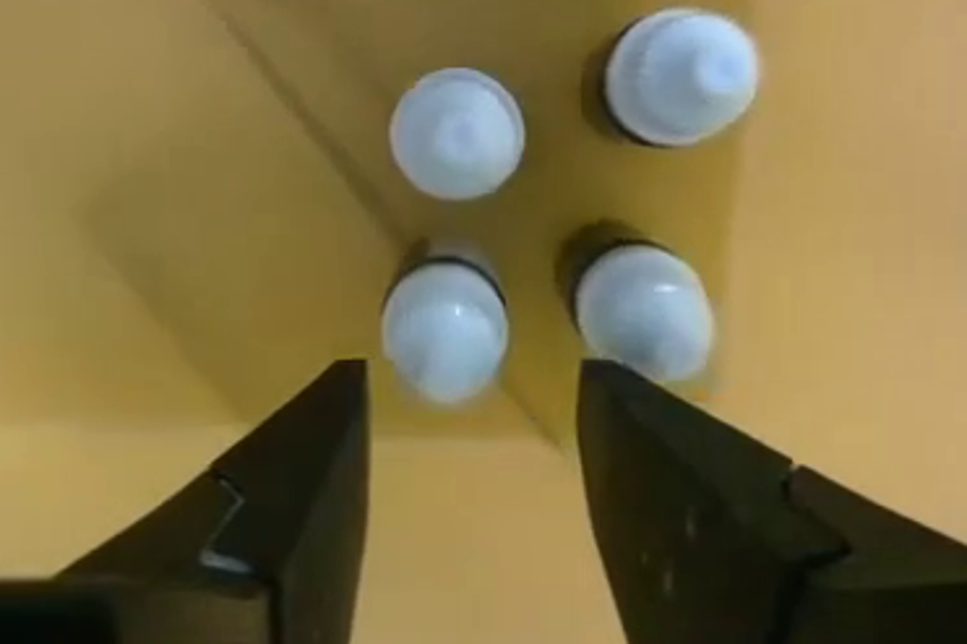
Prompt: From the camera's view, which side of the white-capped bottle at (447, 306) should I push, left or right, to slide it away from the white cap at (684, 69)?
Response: Right.

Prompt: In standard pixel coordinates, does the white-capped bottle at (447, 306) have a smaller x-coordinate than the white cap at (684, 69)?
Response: Yes.

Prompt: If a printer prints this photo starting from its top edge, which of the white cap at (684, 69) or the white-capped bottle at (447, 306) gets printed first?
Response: The white cap.

